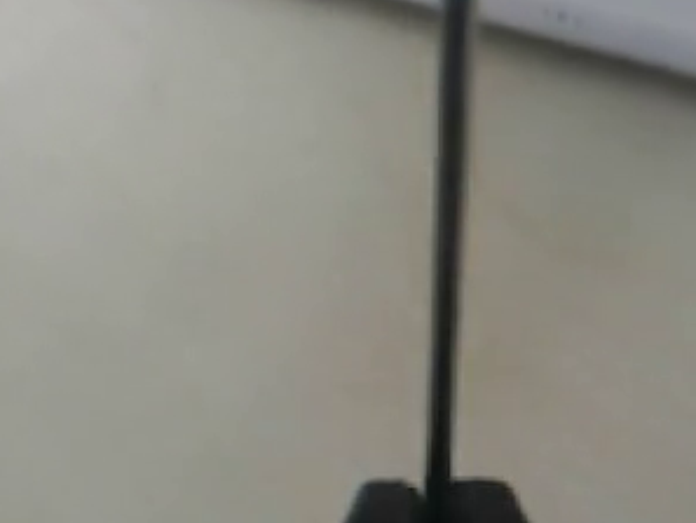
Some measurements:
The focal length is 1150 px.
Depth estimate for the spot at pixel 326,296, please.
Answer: I'd estimate 173 millimeters.
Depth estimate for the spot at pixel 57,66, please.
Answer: I'd estimate 190 millimeters.
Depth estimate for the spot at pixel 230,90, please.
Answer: I'd estimate 180 millimeters.
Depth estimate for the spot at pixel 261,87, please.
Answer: I'd estimate 179 millimeters.
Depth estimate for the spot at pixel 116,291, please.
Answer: I'd estimate 184 millimeters.
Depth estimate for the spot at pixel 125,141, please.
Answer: I'd estimate 186 millimeters.
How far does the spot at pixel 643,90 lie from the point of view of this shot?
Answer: The depth is 160 millimeters.
